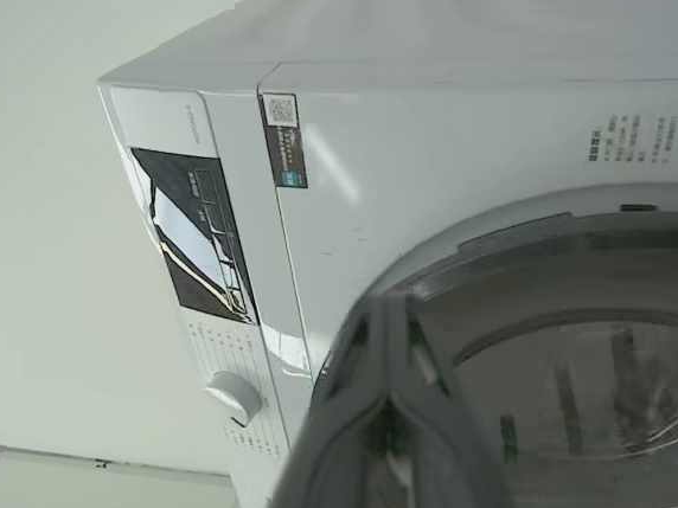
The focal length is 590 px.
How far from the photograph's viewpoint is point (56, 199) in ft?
4.104

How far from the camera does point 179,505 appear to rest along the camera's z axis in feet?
5.631

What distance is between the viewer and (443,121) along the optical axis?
356 mm

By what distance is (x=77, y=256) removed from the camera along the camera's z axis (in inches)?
52.60

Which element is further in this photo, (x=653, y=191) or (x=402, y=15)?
(x=402, y=15)

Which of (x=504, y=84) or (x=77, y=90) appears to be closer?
(x=504, y=84)

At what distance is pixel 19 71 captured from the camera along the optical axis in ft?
3.600

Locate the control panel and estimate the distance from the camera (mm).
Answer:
(192, 236), 465 mm

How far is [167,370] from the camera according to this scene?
1507mm

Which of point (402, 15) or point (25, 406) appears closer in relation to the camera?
point (402, 15)

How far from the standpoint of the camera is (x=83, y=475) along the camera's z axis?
188.7cm

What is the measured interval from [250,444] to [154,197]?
0.285 metres

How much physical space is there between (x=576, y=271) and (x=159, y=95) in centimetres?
29.3

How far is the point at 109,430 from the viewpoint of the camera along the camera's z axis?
5.683ft

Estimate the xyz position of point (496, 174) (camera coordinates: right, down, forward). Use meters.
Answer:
(0.098, -0.050, 0.367)

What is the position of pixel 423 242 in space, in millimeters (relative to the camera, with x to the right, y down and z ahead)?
(58, -9, 407)

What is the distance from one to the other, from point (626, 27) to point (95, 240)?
1153 millimetres

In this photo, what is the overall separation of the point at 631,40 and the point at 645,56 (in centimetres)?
3.8
